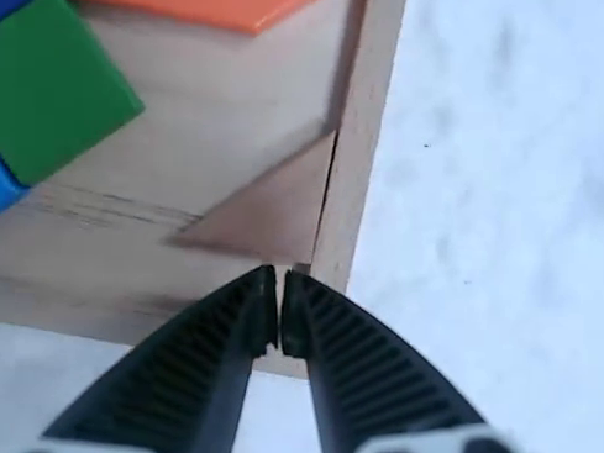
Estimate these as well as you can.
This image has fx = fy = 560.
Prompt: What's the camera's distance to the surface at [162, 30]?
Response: 14.3 centimetres, roughly.

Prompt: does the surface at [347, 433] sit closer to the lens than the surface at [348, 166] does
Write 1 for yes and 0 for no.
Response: 1

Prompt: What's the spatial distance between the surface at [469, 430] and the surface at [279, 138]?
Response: ~9.0 centimetres

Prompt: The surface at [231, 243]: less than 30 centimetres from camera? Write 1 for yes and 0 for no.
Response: 1

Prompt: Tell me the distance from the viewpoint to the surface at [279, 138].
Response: That's 14.7 centimetres.

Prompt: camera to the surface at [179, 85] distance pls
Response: 14.5 centimetres, roughly.

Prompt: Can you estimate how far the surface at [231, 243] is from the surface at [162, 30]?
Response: About 5.8 centimetres.

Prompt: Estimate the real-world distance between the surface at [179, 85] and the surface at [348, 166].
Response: Around 4.9 centimetres, point to point.

